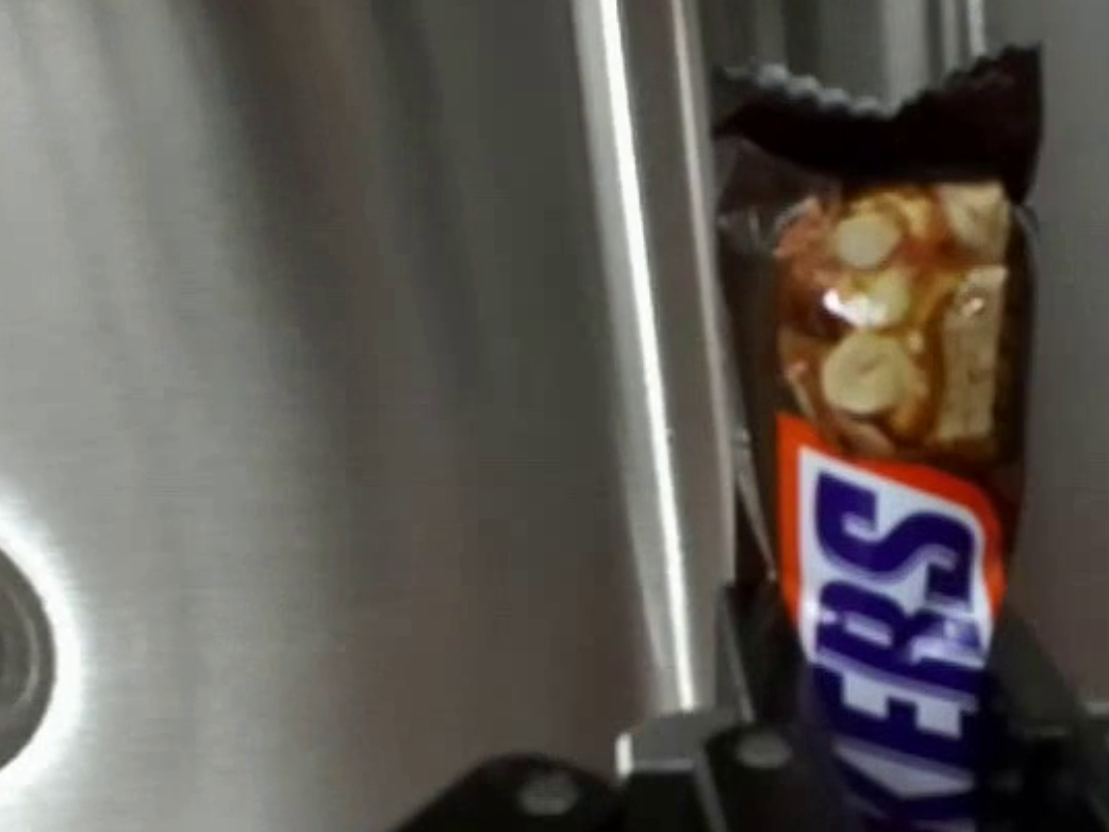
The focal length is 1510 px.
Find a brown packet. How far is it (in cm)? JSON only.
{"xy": [876, 259], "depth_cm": 14.1}
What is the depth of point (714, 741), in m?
0.13
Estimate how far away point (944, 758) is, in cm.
14.6
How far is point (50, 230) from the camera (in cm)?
30.6
